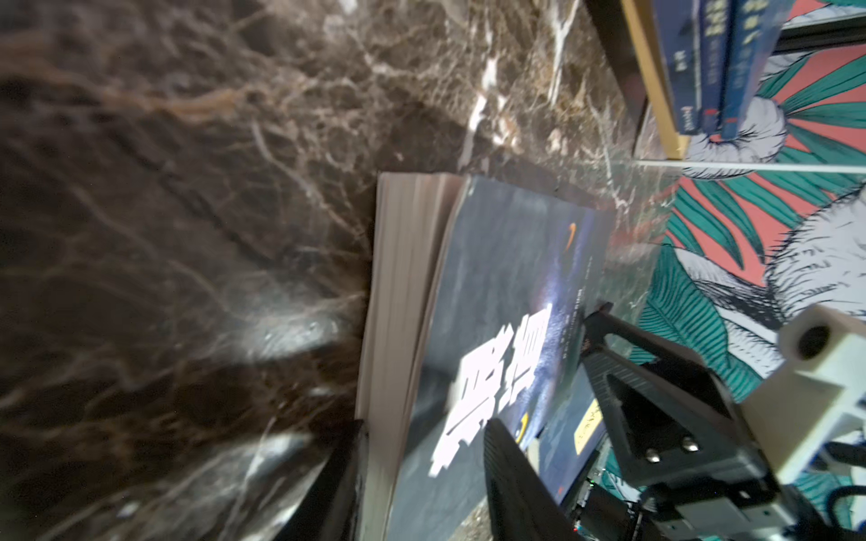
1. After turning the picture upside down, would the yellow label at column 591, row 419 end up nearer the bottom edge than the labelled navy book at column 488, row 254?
no
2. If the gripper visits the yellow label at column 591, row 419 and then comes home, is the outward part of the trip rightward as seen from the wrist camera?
yes
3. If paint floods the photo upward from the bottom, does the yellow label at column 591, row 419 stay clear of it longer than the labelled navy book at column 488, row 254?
no
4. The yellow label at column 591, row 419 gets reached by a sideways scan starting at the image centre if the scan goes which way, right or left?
right
